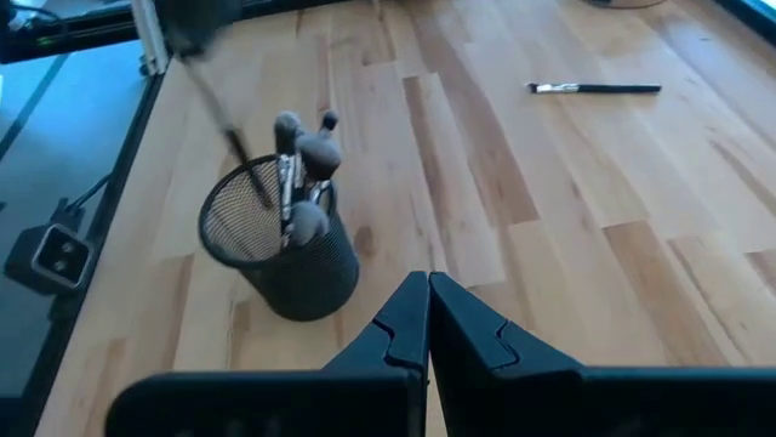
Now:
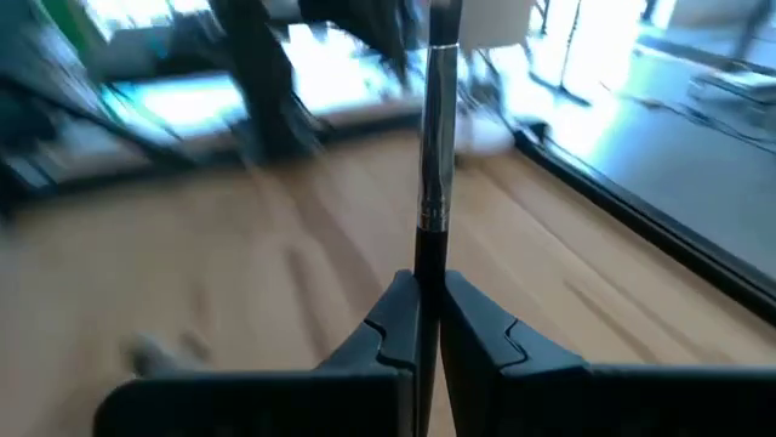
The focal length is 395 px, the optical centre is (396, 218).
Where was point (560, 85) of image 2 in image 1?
out of view
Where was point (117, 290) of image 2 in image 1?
[259, 101]
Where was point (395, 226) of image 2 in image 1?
[521, 64]
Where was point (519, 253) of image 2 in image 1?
[660, 103]
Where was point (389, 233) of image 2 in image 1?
[513, 71]
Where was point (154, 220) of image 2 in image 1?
[287, 44]
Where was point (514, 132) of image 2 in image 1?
out of view
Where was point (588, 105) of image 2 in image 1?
out of view
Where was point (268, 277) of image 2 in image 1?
[388, 102]
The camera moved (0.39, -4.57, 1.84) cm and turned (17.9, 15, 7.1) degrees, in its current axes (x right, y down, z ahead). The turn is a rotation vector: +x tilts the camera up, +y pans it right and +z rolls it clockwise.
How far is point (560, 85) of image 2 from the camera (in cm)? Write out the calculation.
Match in image 1: out of view, so can't triangulate
Estimated depth: about 336.1 cm
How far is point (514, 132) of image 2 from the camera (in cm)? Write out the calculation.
Match in image 1: out of view, so can't triangulate
Estimated depth: about 65.9 cm
